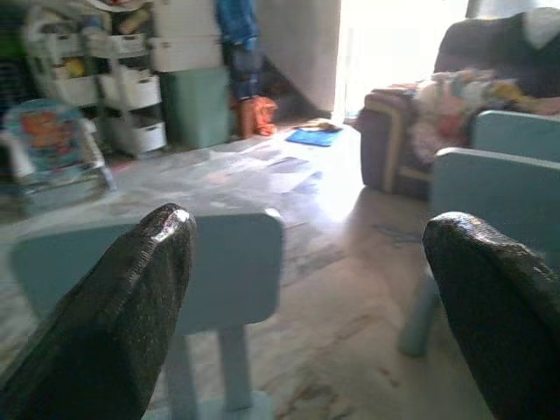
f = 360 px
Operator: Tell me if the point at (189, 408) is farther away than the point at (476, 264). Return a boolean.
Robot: true
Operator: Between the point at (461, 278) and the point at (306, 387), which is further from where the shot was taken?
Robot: the point at (306, 387)
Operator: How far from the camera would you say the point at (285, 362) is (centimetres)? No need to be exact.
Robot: 100 centimetres
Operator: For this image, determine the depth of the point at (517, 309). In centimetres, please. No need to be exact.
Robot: 7 centimetres
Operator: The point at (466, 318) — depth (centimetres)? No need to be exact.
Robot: 8 centimetres
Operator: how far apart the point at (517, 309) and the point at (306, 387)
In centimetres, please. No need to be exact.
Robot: 98 centimetres
